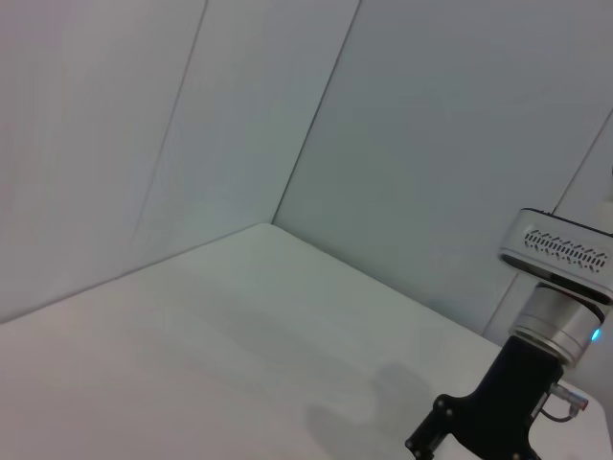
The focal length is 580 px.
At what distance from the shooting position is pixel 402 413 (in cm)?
62.8

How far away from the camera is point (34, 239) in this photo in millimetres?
484

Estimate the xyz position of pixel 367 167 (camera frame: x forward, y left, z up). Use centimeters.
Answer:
(90.8, -10.5, 10.2)

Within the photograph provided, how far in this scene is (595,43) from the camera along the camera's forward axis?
2.520 ft

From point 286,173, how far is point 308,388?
42.2 centimetres

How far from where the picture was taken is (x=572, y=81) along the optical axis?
78.5 cm

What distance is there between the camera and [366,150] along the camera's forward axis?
0.902m

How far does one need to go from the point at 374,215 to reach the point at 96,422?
569 mm

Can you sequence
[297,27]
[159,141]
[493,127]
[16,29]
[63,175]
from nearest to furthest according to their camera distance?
[16,29]
[63,175]
[159,141]
[297,27]
[493,127]

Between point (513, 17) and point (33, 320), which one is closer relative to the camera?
point (33, 320)

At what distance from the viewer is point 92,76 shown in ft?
1.461

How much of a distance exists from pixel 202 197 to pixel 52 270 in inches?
8.91

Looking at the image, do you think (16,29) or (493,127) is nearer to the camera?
(16,29)

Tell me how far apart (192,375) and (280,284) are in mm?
264

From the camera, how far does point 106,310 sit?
586 millimetres

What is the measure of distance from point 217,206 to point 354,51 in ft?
1.065

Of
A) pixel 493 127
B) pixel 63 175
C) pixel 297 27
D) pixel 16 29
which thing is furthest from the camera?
pixel 493 127

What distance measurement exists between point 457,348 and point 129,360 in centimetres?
48.3

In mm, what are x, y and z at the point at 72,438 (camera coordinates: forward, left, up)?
(431, 167, -151)

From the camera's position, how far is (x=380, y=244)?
0.928 meters

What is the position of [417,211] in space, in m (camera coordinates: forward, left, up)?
(0.894, -0.179, 0.033)

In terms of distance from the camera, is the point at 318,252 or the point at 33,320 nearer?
the point at 33,320

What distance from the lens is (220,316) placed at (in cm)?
65.9
